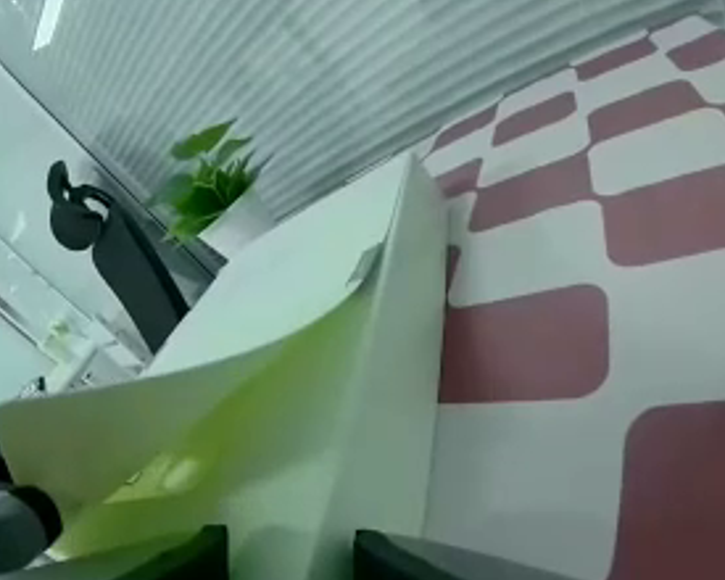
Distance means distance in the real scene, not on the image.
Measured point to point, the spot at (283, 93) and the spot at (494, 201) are 17.5 inches apart.
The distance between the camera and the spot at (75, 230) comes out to 33.2 inches.
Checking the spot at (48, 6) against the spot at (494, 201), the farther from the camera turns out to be the spot at (48, 6).
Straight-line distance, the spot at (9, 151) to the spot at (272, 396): 53.1 inches.
